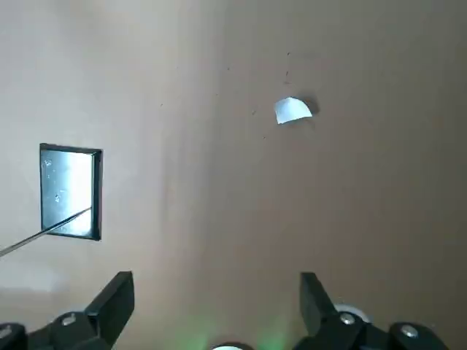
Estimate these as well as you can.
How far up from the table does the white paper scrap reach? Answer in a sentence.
It stands 2.4 centimetres high.
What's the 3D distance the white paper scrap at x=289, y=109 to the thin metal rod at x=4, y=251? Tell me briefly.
About 56.3 centimetres apart.
